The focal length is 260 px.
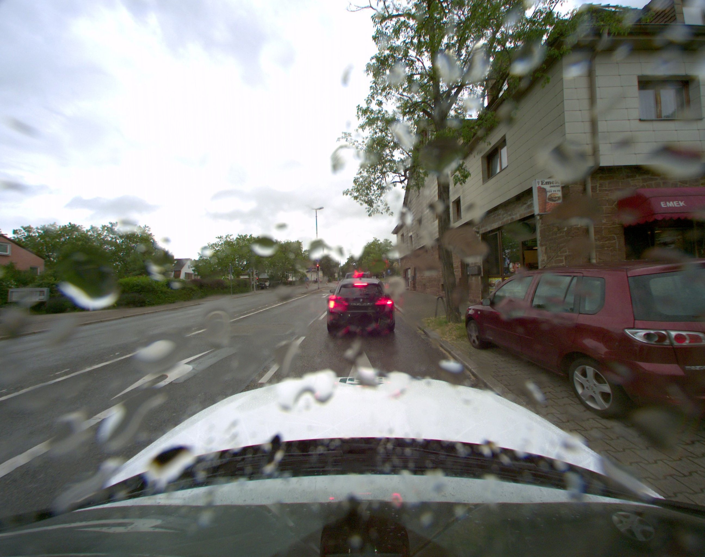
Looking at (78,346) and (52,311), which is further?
(52,311)

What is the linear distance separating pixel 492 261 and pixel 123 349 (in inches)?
469

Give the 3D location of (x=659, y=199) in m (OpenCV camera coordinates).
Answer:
(6.75, -1.71, 5.89)

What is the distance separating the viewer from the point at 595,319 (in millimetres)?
2621

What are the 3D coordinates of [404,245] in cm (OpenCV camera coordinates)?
(445, -294, 2483)

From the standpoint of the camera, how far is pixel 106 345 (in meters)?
6.62

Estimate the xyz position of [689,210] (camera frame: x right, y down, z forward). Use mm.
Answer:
(7372, -1453, 5856)

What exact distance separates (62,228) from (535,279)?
78.5 m

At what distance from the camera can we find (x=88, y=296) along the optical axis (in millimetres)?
17581

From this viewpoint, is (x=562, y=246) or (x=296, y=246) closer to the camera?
(x=562, y=246)

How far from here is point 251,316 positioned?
35.0 ft

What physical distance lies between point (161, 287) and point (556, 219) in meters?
24.1

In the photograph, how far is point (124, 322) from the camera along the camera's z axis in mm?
11007

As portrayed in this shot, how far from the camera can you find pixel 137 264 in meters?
38.9

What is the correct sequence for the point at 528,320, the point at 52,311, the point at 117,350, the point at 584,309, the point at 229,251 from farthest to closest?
the point at 229,251
the point at 52,311
the point at 117,350
the point at 528,320
the point at 584,309

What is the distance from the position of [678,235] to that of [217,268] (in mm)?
56849

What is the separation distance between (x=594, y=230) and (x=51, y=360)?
40.9 feet

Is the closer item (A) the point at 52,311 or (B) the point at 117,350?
(B) the point at 117,350

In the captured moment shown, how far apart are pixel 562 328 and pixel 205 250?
63.9m

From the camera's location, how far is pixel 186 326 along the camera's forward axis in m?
9.02

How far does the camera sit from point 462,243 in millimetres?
12921

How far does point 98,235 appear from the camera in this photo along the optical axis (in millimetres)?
48258

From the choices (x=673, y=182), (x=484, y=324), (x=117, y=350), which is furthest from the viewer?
(x=673, y=182)
